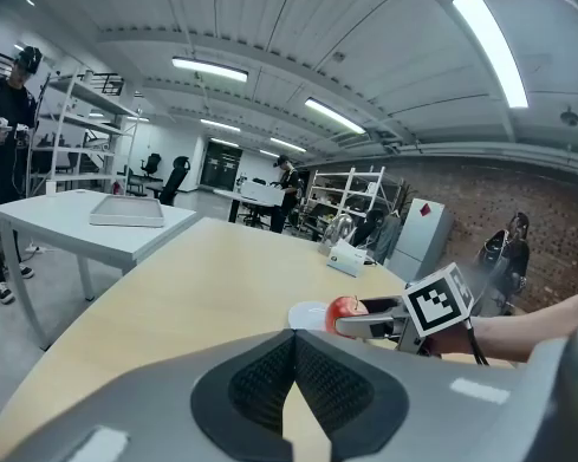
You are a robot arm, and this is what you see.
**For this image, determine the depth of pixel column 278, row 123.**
4.38 metres

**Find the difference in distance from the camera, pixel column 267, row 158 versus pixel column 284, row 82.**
2.56 metres

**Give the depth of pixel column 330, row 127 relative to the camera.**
3.95 metres

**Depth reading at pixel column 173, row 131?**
4.53 metres

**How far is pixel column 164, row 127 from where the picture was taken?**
4.40 metres

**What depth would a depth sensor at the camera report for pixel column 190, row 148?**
4.82 metres

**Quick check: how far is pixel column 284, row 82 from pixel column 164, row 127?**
4.12 metres

